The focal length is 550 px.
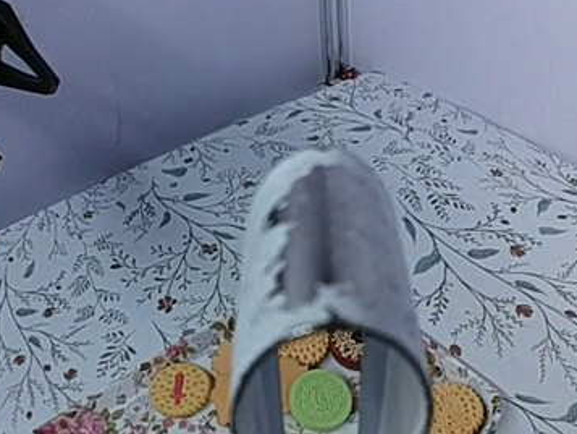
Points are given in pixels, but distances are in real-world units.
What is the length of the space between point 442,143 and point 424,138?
23 millimetres

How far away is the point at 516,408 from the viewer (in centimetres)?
35.5

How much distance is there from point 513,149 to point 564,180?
0.078 m

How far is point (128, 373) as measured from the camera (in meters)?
0.397

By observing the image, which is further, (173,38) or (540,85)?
(173,38)

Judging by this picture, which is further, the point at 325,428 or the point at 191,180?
the point at 191,180

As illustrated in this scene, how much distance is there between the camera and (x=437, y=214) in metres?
0.531

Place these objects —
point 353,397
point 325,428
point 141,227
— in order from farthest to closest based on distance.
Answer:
1. point 141,227
2. point 353,397
3. point 325,428

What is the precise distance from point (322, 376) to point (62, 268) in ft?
0.975

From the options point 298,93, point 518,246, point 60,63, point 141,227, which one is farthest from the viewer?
point 298,93

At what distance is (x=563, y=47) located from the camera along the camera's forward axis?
1.755 feet

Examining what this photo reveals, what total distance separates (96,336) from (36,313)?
76 mm

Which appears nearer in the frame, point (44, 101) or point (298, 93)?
point (44, 101)

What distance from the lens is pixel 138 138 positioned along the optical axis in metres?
0.719

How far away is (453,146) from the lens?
0.626 meters

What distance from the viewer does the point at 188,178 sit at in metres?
0.623

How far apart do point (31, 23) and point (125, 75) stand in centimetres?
14.3

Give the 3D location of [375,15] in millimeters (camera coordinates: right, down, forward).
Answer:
(124, -291, 753)

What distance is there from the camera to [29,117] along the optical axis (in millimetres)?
611

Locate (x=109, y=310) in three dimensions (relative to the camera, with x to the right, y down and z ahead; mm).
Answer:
(-161, 82, 470)

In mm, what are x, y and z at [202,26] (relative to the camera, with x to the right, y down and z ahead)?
(-115, -251, 696)

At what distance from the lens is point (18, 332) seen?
456 mm

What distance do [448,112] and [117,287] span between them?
463 millimetres
